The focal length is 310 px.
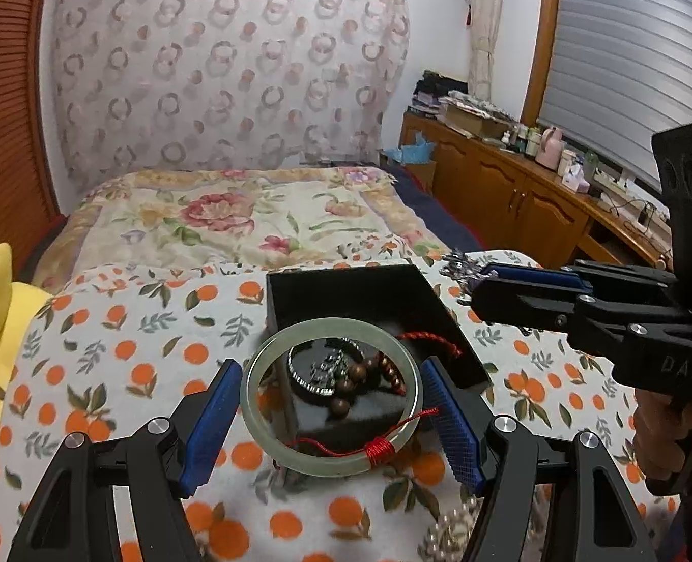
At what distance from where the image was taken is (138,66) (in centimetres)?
119.0

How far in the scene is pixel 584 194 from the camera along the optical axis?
1.164 metres

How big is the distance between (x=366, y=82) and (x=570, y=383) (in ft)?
6.893

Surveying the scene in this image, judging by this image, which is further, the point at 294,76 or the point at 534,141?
the point at 294,76

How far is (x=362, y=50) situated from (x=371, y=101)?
1.248ft

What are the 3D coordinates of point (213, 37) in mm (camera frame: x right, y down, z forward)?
(-749, -1424, 1285)

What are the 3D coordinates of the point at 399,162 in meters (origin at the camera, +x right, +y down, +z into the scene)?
(0.335, -0.728, 1.815)

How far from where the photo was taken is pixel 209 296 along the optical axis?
282mm

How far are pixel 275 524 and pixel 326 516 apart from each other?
3.2cm

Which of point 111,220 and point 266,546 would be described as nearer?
point 266,546

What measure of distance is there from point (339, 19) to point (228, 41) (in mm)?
702

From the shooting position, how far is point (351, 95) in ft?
5.997

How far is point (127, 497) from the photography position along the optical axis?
0.127 metres

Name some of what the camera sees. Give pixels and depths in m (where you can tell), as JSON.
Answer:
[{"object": "pearl necklace", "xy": [450, 537]}, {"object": "bed", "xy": [241, 211], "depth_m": 0.996}, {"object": "orange-print blanket", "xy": [130, 359], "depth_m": 0.208}, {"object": "black open box", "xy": [348, 293], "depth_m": 0.261}, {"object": "brown bead bracelet", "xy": [364, 379]}, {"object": "pale green jade bangle", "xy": [272, 440]}]

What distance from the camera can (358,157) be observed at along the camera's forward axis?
213.2cm

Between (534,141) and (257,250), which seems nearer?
(257,250)

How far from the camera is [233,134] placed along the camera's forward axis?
5.688ft

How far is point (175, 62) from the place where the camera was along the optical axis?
1.287 m
